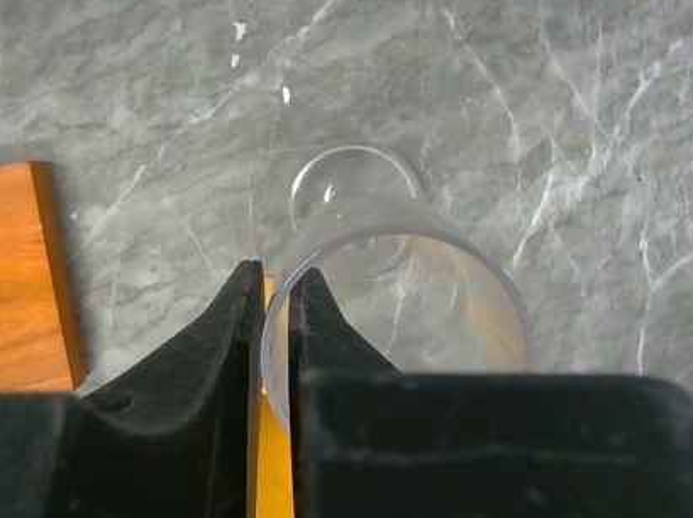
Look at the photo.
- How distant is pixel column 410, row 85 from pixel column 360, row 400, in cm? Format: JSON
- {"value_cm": 31.6}
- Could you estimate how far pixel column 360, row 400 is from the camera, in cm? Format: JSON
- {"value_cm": 3.5}
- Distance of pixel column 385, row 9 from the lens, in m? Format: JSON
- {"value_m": 0.328}
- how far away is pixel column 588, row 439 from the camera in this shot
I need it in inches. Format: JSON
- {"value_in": 1.4}
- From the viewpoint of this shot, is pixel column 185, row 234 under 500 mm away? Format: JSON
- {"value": true}
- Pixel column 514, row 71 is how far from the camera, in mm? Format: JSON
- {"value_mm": 334}
